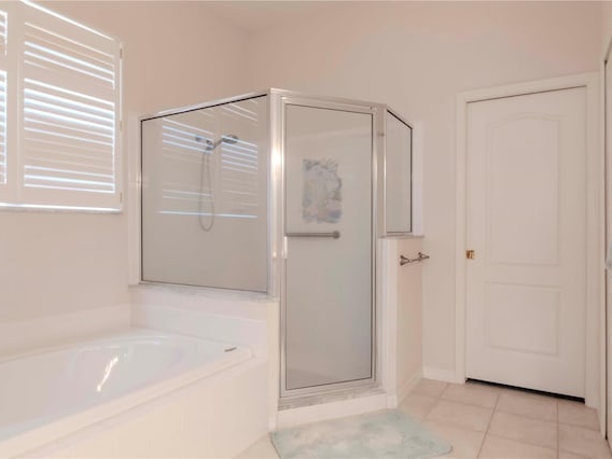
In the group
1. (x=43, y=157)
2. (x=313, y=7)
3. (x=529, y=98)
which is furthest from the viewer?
(x=313, y=7)

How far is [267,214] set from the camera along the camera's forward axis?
230 cm

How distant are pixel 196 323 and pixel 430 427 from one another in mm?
1477

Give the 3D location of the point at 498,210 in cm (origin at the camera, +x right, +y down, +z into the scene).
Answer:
(137, -13, 283)

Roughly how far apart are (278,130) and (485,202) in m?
1.59

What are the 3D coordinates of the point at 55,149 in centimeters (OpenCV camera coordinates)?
(-143, -46, 235)

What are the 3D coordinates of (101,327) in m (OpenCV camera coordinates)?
(-1.29, 0.62, 2.59)

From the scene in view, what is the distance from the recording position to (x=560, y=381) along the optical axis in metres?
2.63

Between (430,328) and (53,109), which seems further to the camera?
(430,328)

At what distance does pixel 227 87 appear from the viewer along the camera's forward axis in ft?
12.1

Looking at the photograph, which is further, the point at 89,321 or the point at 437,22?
the point at 437,22

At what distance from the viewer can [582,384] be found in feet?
8.41

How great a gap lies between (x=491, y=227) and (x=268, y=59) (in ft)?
8.16

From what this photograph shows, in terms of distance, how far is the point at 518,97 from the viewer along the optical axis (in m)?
2.75

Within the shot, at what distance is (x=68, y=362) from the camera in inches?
85.4

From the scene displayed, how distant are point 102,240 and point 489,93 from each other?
2789mm

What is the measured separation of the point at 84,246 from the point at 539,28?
10.6 feet

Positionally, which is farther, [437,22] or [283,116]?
[437,22]

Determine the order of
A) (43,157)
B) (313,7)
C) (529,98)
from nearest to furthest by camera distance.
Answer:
(43,157), (529,98), (313,7)

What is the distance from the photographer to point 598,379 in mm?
2428

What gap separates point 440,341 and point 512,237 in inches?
36.1

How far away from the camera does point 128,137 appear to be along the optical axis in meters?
2.75

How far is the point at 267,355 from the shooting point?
219 centimetres
